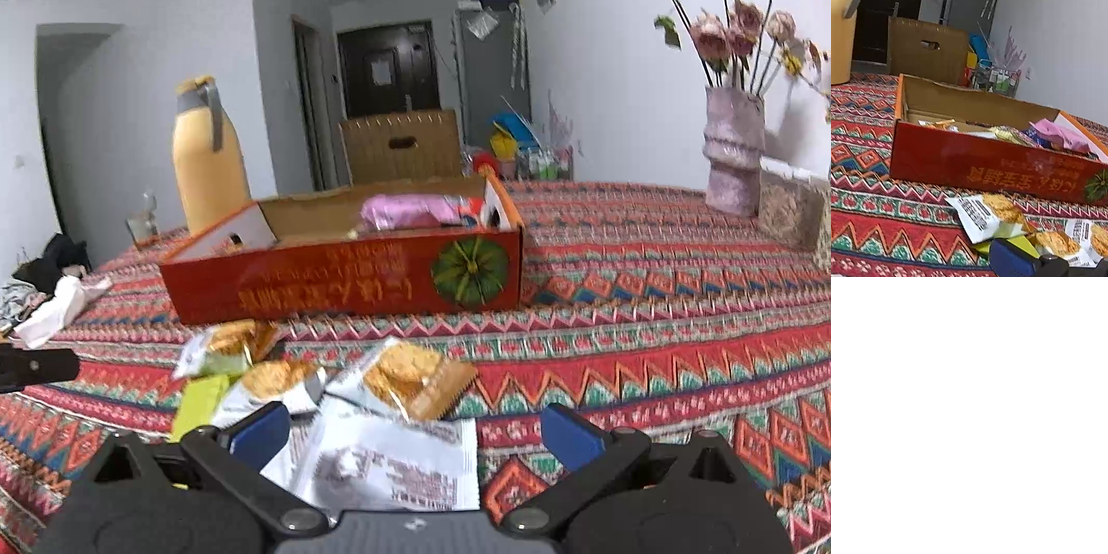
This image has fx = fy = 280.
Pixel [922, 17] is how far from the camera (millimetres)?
4424 mm
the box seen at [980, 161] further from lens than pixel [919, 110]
No
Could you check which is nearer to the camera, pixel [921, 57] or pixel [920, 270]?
Pixel [920, 270]
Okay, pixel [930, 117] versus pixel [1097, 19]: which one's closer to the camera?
Pixel [930, 117]
